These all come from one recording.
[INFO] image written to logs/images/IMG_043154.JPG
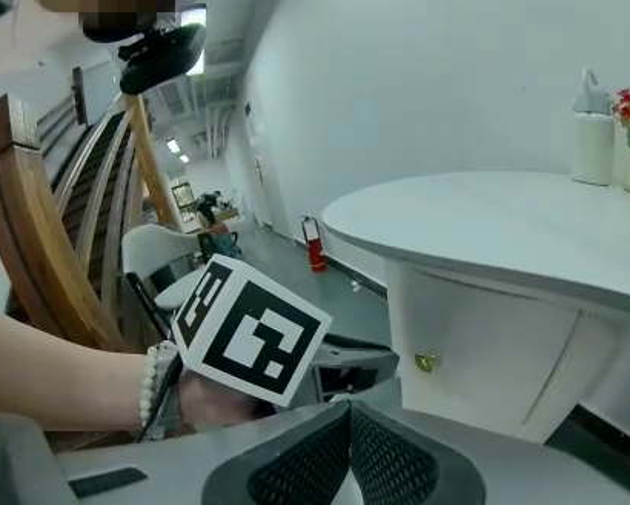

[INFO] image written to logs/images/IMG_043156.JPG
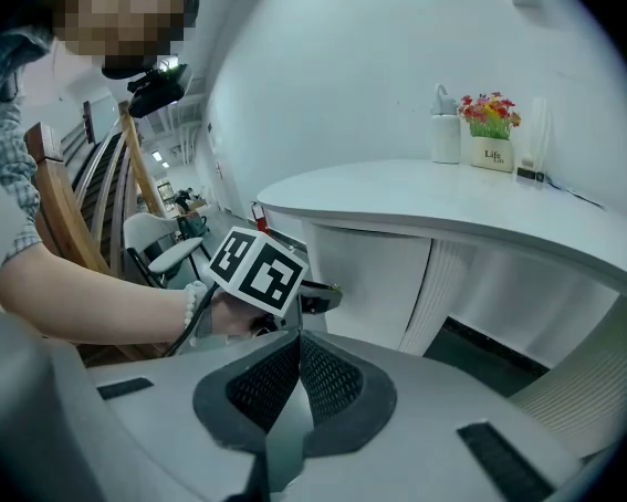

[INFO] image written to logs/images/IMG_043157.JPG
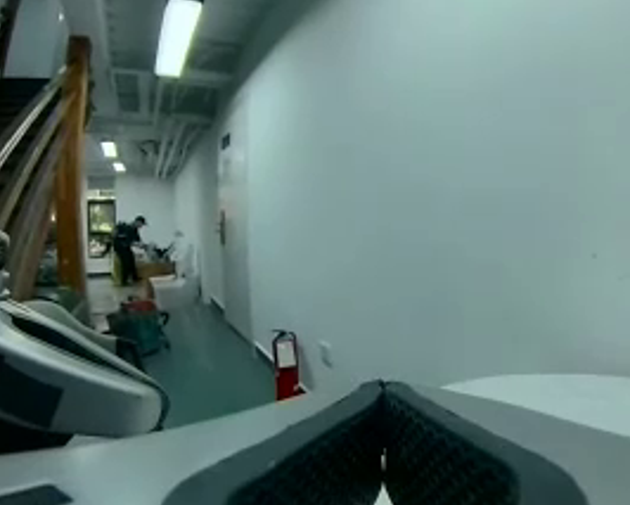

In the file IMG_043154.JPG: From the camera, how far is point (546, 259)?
about 0.3 ft
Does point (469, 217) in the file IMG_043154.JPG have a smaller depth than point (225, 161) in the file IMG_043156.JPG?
yes
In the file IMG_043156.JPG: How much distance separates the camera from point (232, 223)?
about 9.5 ft
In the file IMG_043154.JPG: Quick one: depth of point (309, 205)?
about 6.8 ft
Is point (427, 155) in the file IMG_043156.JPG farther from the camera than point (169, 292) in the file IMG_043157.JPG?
no
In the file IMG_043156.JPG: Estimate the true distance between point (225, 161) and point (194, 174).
about 10.3 ft
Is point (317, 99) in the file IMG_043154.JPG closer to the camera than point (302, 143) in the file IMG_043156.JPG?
no
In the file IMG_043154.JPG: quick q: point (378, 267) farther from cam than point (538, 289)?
yes
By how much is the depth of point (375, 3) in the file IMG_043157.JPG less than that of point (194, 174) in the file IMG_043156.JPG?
10.3 ft
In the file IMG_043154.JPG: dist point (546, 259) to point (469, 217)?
about 0.3 ft
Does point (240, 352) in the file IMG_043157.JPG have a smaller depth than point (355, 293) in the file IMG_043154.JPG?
no
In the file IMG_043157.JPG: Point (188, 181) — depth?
about 16.0 ft
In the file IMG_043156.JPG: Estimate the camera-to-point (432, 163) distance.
about 1.3 ft
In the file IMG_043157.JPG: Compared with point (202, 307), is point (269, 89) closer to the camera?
yes
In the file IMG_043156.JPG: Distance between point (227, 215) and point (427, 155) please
about 13.1 ft
